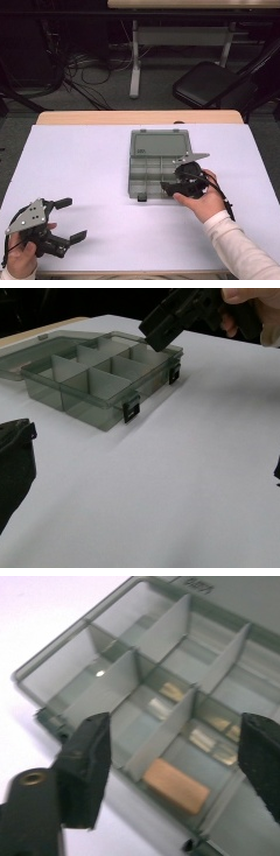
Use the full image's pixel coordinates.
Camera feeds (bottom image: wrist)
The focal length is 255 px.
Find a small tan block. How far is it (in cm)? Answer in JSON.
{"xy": [175, 786], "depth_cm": 14.6}
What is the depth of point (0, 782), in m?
0.171
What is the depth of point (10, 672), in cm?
21.4
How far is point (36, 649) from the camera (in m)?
0.224
